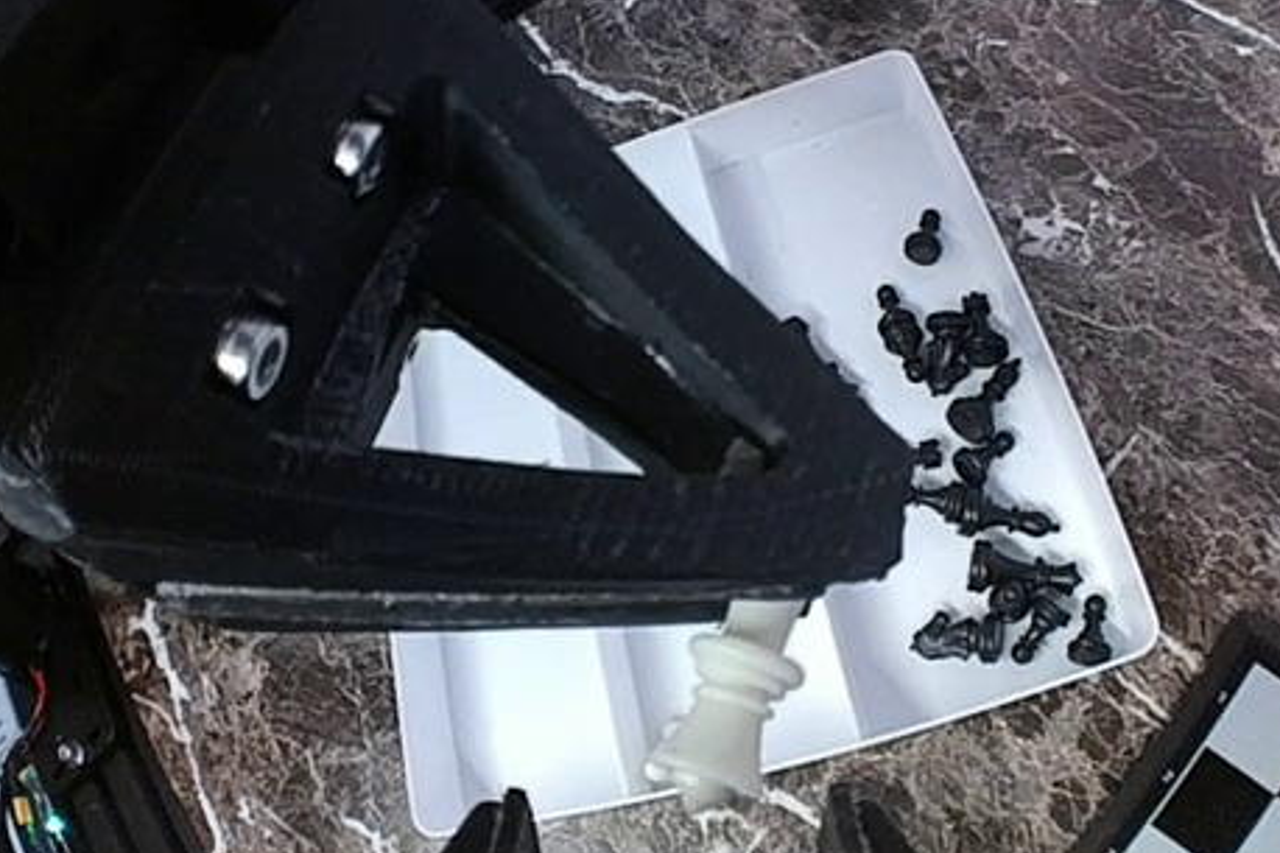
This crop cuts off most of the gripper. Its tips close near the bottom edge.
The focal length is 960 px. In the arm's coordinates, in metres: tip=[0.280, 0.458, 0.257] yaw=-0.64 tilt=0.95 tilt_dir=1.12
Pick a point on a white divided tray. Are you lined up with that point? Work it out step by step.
White divided tray: pixel (800, 185)
Where the gripper would land, going straight down: (863, 818)
Gap right in the picture ~ -0.007 m
Gap up in the picture ~ 0.262 m
Picture right, in the arm's axes = (cos(yaw), sin(yaw)) = (cos(-0.64), sin(-0.64)) = (0.802, -0.597)
Picture up, in the arm's axes = (-sin(yaw), cos(yaw)) = (0.597, 0.802)
Move = gap right * picture right + gap up * picture up = -0.007 * (0.802, -0.597) + 0.262 * (0.597, 0.802) = (0.151, 0.214) m
Goal = tip + move = (0.280, 0.458) + (0.151, 0.214) = (0.431, 0.672) m
Distance to move = sqrt(0.151**2 + 0.214**2) = 0.262 m
Lined up (within 0.02 m)? 0.262 >= 0.02, so no
